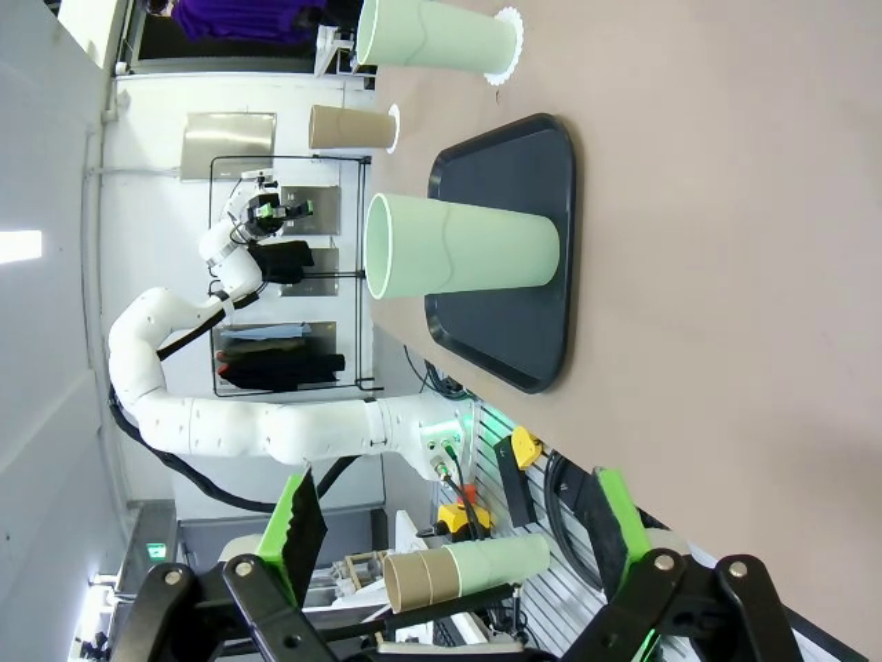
Q: If something moved straight from the lens to each object at the same pace, which trip, to the tan cup near <335, 127> or the mint cup near <427, 247>, would be slower?
A: the tan cup
Q: Would a camera move just long enough to touch the tan cup near <335, 127> be too short to touch the mint cup near <427, 247>?
A: no
